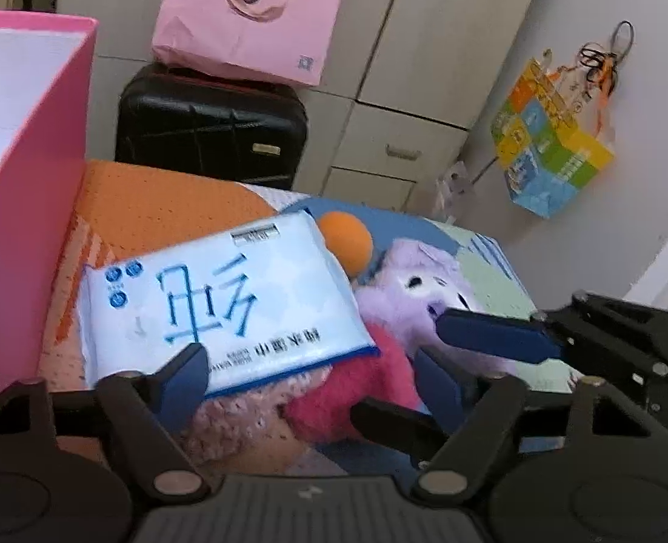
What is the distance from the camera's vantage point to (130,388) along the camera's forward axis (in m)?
0.09

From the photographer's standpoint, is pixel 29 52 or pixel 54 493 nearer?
pixel 54 493

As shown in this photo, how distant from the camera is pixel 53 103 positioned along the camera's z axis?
14.8cm

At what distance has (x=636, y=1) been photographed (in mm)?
614

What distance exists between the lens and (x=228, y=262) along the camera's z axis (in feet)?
0.64

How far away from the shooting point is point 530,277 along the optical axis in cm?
88.9

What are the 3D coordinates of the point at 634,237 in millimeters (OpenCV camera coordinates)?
(507, -49, 637)

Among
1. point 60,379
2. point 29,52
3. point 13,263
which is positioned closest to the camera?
point 13,263

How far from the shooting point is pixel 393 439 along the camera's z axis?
14.8 centimetres

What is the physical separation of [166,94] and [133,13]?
0.24m

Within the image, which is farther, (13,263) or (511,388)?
(13,263)

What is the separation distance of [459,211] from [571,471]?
1143 millimetres

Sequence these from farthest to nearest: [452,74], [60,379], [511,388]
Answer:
[452,74] → [60,379] → [511,388]

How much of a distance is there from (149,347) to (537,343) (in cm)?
16.1

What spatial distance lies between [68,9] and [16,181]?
0.87m

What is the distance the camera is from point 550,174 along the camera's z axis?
2.397 feet

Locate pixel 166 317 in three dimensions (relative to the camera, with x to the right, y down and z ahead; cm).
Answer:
(-6.8, 1.9, 17.5)

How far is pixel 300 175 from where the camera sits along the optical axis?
44.16 inches

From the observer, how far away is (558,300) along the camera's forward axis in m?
0.80

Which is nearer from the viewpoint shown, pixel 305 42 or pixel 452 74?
pixel 305 42

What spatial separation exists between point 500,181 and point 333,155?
41.6 cm

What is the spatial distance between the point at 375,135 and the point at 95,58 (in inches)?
26.88

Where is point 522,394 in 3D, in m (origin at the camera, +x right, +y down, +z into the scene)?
(0.044, 0.029, 0.095)
